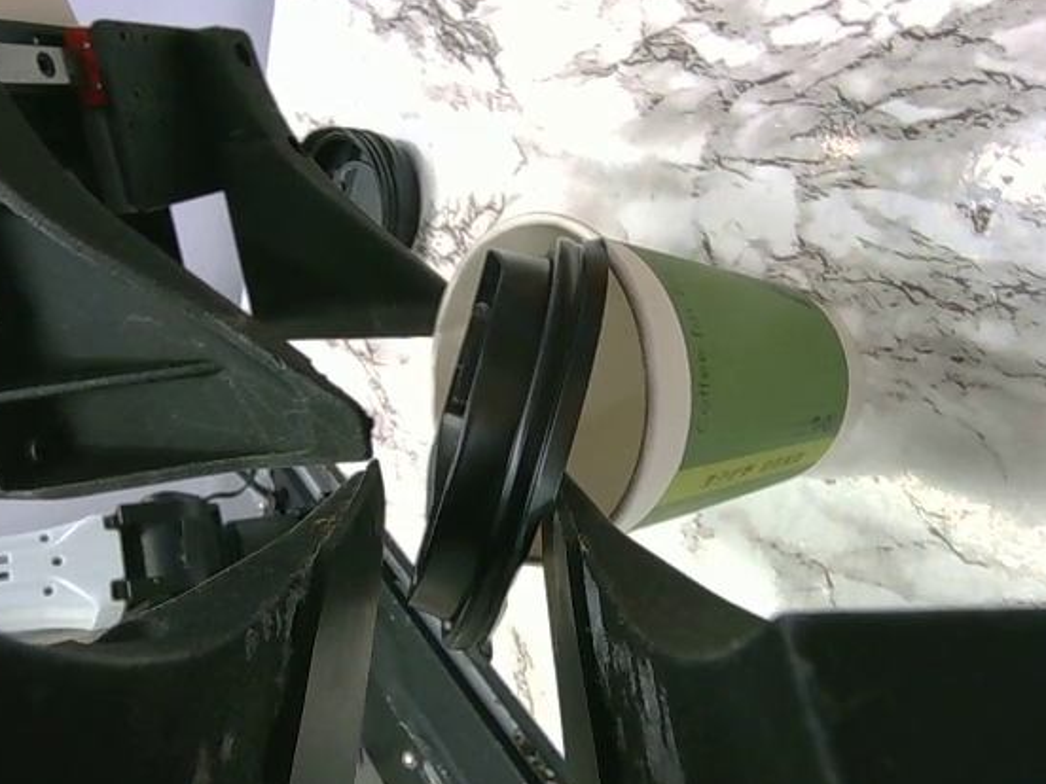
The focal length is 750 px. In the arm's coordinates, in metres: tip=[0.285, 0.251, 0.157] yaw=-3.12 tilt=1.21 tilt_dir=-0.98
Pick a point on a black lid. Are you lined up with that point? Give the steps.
Black lid: pixel (510, 417)
Where the gripper would land if lowered vertically: (783, 462)
Offset right in the image ~ 0.026 m, ignoring height (the point only appears left of the landing spot because of the viewpoint)
Offset up in the image ~ 0.013 m
Image right, in the arm's axes = (cos(yaw), sin(yaw)) = (cos(-3.12), sin(-3.12)) = (-1.000, -0.022)
Image up, in the arm's axes = (-sin(yaw), cos(yaw)) = (0.022, -1.000)
Move = offset right * image right + offset up * image up = 0.026 * (-1.000, -0.022) + 0.013 * (0.022, -1.000) = (-0.026, -0.014) m
Goal = tip + move = (0.285, 0.251) + (-0.026, -0.014) = (0.259, 0.237) m
Distance to move = sqrt((-0.026)**2 + (-0.014)**2) = 0.030 m
Lined up (within 0.02 m)? 0.030 >= 0.02, so no
